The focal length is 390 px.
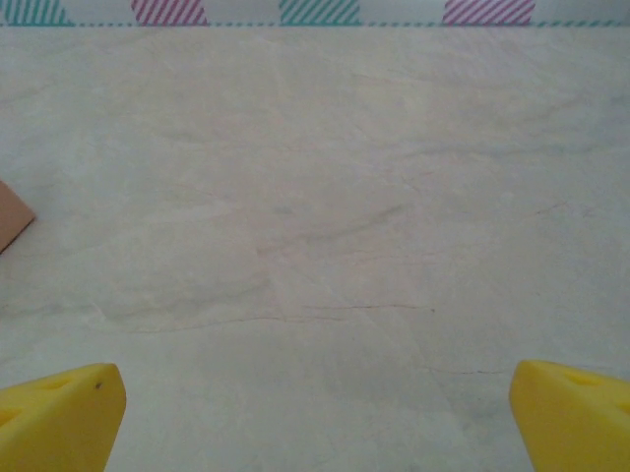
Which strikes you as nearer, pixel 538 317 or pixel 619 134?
pixel 538 317

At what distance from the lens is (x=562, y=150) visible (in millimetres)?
264

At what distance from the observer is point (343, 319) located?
201mm

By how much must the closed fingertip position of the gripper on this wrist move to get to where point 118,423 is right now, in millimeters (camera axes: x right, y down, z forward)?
(-48, 10, 0)

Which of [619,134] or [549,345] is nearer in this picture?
[549,345]

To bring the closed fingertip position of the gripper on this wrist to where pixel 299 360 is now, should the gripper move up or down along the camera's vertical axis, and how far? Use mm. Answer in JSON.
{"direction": "down", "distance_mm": 25}

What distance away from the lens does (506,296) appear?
0.664 ft

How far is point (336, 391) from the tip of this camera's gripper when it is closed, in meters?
0.095

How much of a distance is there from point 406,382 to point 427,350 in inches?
0.77

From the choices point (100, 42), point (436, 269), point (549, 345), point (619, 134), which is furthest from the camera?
point (100, 42)

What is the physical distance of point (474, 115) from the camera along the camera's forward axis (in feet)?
0.963

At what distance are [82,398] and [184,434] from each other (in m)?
0.109

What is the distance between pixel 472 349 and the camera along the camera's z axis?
0.612 feet

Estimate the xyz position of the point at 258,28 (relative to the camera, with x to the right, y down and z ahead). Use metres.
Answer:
(-0.055, -0.220, 0.404)

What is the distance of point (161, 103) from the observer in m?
0.331

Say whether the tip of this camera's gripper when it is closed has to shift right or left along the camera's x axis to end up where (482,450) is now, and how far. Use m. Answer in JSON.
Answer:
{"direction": "right", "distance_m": 0.071}

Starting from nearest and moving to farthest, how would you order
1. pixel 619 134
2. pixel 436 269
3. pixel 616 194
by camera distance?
pixel 436 269, pixel 616 194, pixel 619 134

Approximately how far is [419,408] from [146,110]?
306 millimetres

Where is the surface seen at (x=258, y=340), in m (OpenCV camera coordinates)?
(-0.027, 0.053, 0.197)

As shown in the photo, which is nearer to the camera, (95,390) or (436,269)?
(95,390)

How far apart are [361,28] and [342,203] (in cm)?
23.8

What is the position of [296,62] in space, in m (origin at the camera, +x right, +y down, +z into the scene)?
(-0.013, -0.162, 0.357)

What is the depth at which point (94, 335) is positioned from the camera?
0.671 ft

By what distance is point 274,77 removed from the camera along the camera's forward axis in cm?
34.4

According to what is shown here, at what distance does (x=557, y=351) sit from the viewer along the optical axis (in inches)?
7.22

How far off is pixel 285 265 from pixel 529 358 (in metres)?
0.133

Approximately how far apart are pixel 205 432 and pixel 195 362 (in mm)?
34
